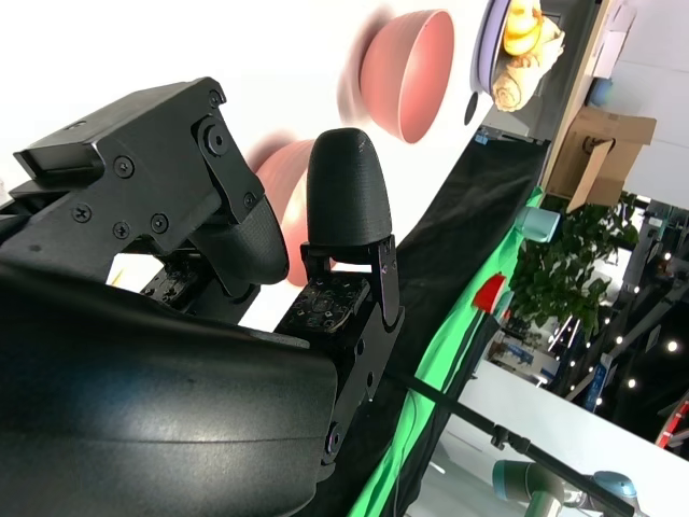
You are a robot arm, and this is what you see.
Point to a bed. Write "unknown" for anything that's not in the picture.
unknown

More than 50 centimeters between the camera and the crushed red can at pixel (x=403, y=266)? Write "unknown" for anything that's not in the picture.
unknown

